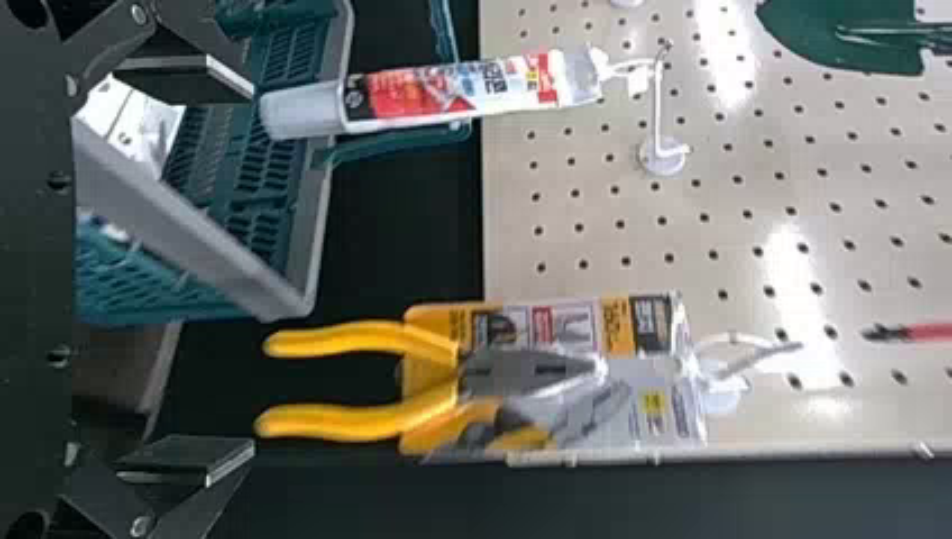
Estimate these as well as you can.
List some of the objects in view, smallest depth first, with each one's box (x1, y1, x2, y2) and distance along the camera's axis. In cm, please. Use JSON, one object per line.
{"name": "yellow handled pliers", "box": [256, 321, 595, 442], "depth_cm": 22.1}
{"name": "white pegboard hook", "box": [694, 332, 804, 415], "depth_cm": 27.4}
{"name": "white glue tube", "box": [260, 47, 651, 139], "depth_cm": 29.4}
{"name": "white pegboard", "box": [480, 0, 952, 456], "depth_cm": 33.4}
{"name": "white pegboard hook", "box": [638, 38, 692, 177], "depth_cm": 35.9}
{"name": "teal plastic basket", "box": [76, 0, 472, 326], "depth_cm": 38.5}

